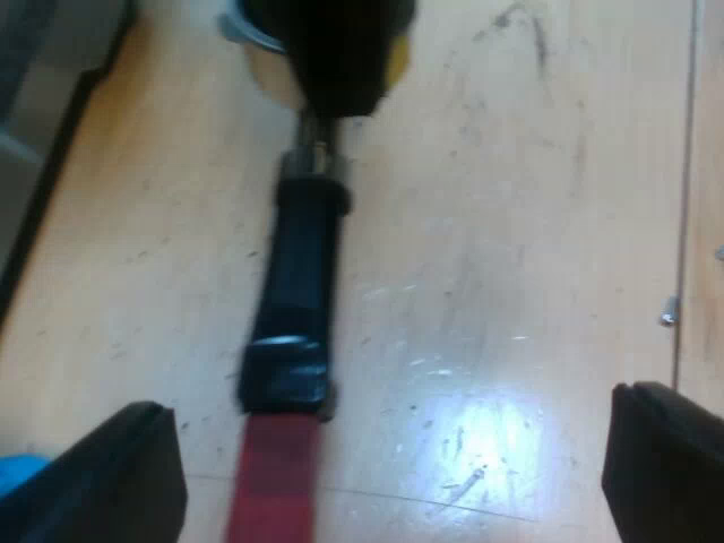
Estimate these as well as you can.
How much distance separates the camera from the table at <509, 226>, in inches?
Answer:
11.7in, roughly.
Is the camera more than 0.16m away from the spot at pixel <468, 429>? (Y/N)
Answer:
Y
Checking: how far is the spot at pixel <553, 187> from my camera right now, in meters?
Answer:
Estimated at 0.303m.
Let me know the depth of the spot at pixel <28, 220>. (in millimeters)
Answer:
Estimated at 308mm.
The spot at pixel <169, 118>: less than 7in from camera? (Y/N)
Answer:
N
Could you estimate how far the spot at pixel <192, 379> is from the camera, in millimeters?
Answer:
Depth: 285mm.
